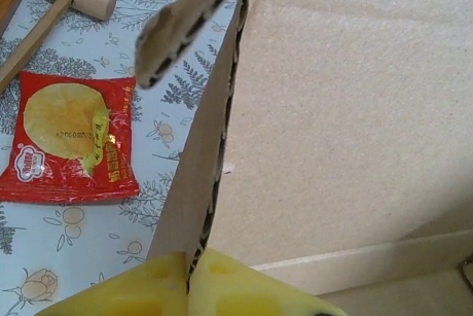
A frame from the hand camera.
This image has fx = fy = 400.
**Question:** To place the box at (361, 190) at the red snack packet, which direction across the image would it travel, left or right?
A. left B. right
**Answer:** A

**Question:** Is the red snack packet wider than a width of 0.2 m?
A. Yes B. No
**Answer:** B

